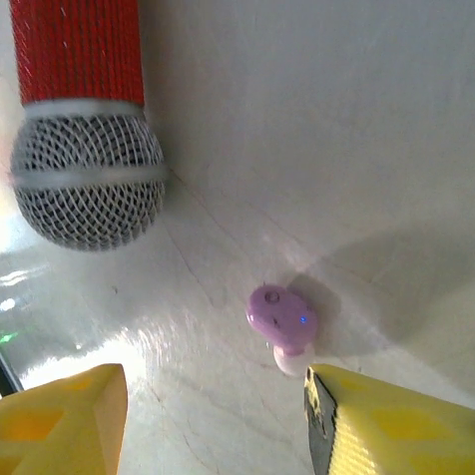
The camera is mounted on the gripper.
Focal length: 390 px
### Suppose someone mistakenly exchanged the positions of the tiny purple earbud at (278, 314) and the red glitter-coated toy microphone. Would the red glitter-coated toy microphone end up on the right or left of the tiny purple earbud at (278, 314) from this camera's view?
right

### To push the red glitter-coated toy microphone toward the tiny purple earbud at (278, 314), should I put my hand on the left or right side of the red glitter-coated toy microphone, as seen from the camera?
left

